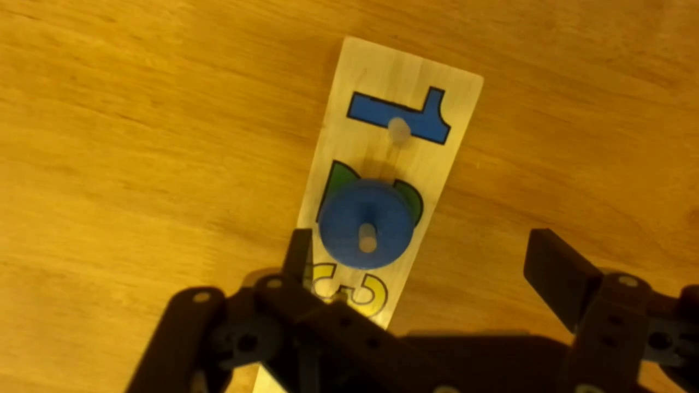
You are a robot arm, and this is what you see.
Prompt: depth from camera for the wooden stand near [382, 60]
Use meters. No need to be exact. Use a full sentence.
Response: From the lens, the wooden stand near [382, 60] is about 0.15m away.

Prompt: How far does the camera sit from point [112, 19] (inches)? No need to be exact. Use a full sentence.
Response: The z-distance from the camera to point [112, 19] is 6in.

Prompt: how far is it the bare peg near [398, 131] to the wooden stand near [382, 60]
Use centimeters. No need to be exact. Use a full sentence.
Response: A straight line from the bare peg near [398, 131] to the wooden stand near [382, 60] would be 3cm long.

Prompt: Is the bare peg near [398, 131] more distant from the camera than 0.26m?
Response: No.

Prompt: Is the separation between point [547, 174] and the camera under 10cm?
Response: No.

